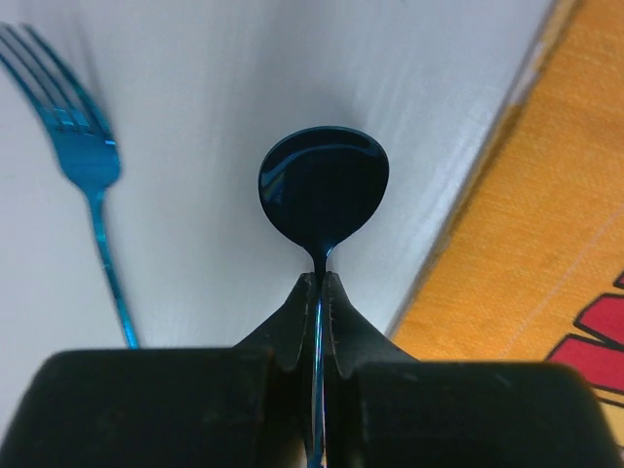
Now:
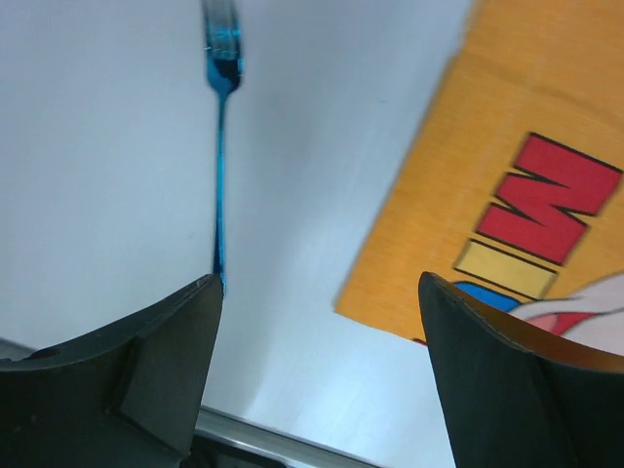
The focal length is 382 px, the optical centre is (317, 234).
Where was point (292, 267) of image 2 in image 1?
hidden
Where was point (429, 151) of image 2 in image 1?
[463, 267]
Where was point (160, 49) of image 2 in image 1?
out of view
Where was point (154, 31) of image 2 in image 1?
out of view
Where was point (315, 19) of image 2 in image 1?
[231, 52]
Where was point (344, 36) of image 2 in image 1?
[292, 80]
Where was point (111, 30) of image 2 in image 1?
out of view
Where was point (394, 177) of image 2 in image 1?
[402, 304]
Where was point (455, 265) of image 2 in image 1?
hidden
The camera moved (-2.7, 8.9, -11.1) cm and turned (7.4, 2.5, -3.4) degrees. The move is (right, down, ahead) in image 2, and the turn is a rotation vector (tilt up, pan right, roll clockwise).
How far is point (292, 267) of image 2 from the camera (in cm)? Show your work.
In image 1: hidden, so can't triangulate
Estimated depth ≈ 29.3 cm
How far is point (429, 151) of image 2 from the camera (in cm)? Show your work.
In image 1: (463, 267)
Lens distortion: small
Corrected for the turn = (463, 267) rotated by (-7.4, -2.5, 3.4) degrees = (443, 325)
Parallax in y = 325 - 151 = 174 px
Pixels from centre = 325 - 234 = 91 px
Depth = (focal length × move down - pixels from centre × move ahead) / parallax = (382 × 8.9 - 91 × (-11.1)) / 174 = (3399.8 - (-1010.1)) / 174 = 4409.9 / 174 = 25.3 cm
